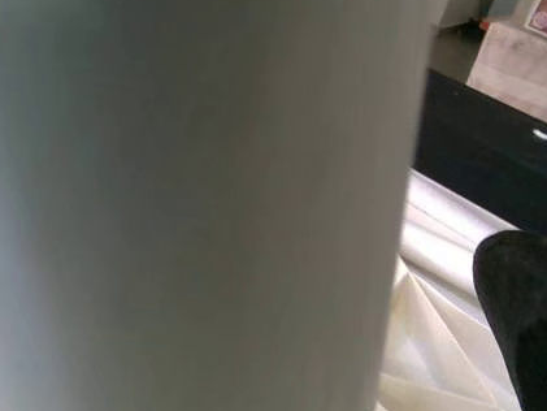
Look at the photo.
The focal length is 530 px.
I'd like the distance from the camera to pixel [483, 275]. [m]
Close to 0.090 metres.

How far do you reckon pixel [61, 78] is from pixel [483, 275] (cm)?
Estimated: 7.3 centimetres.

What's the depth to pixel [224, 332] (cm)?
Depth: 5.8 centimetres.

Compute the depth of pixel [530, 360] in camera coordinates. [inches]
3.1 inches.

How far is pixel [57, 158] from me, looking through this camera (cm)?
It's about 5.0 centimetres away.

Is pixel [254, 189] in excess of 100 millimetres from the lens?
no

